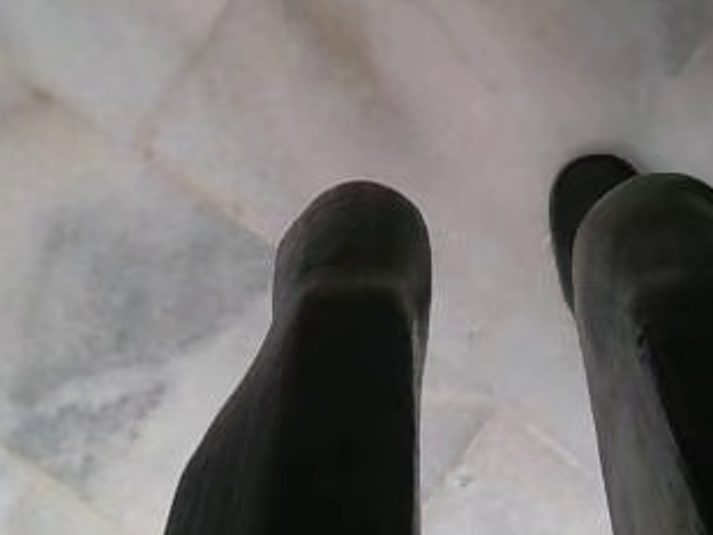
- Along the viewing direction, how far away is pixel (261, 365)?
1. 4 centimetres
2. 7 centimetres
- 2. 7 centimetres
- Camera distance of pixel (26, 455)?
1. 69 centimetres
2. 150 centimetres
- 1. 69 centimetres
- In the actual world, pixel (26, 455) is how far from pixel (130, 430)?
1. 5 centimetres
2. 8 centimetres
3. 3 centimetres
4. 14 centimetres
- 2. 8 centimetres
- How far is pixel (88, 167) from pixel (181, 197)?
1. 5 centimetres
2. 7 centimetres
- 2. 7 centimetres
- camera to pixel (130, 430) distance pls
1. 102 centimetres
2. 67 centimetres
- 2. 67 centimetres
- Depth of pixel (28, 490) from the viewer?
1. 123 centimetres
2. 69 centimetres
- 2. 69 centimetres
